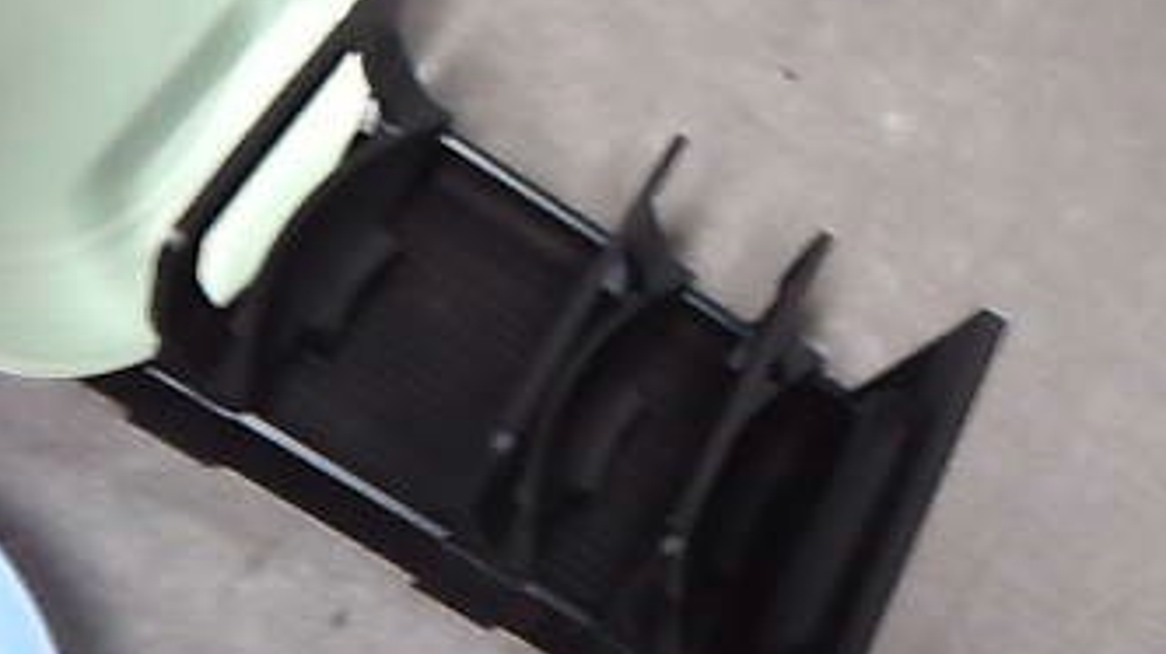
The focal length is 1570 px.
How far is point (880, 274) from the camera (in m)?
0.50
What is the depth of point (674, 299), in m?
0.44
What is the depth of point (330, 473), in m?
0.38
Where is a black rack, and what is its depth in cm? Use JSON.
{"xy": [779, 480], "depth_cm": 43.7}
